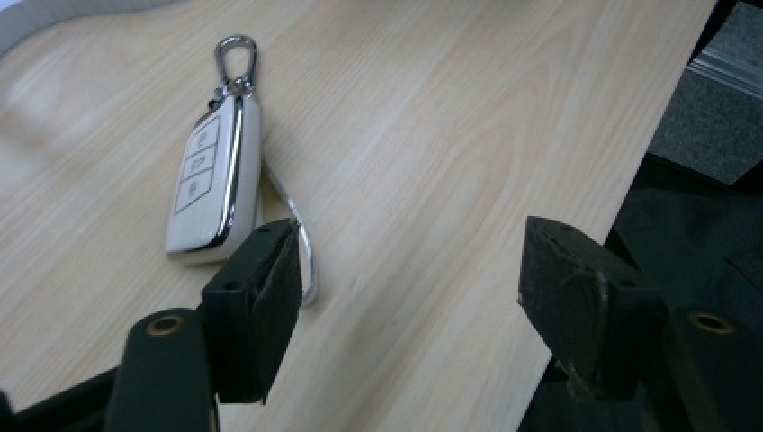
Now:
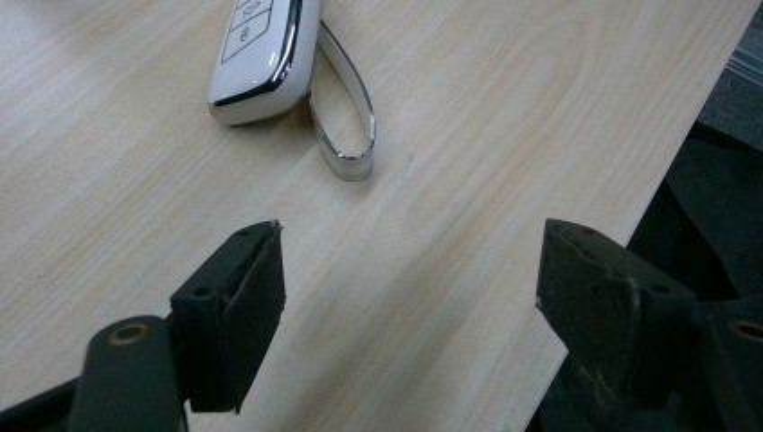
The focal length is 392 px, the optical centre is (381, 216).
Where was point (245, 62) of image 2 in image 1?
[193, 218]
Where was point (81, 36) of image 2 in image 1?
[52, 185]
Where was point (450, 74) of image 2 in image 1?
[388, 191]
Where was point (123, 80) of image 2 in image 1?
[91, 225]
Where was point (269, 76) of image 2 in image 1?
[215, 232]
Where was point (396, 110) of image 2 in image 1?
[339, 233]
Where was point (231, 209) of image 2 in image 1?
hidden
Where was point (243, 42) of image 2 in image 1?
[192, 197]
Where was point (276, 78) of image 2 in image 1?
[221, 232]
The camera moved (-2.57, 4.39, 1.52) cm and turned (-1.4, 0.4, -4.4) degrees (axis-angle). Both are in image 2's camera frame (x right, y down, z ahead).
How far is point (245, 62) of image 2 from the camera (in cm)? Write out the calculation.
In image 1: (193, 218)
Lens distortion: small
With the camera's turn undone = (193, 218) rotated by (1.4, -0.4, 4.4) degrees = (190, 194)
Parallax in y = 194 - 62 = 132 px
Pixels from centre = 194 - 216 = -22 px
Depth = (focal length * move down - pixels from centre * move ahead) / parallax = (392 * 4.39 - (-22) * 1.52) / 132 = (1720.88 - (-33.44)) / 132 = 1754.32 / 132 = 13.3 cm
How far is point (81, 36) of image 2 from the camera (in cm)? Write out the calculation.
In image 1: (52, 185)
Lens distortion: small
With the camera's turn undone = (52, 185) rotated by (1.4, -0.4, 4.4) degrees = (50, 150)
Parallax in y = 150 - 36 = 114 px
Pixels from centre = 150 - 216 = -66 px
Depth = (focal length * move down - pixels from centre * move ahead) / parallax = (392 * 4.39 - (-66) * 1.52) / 114 = (1720.88 - (-100.32)) / 114 = 1821.2 / 114 = 16.0 cm
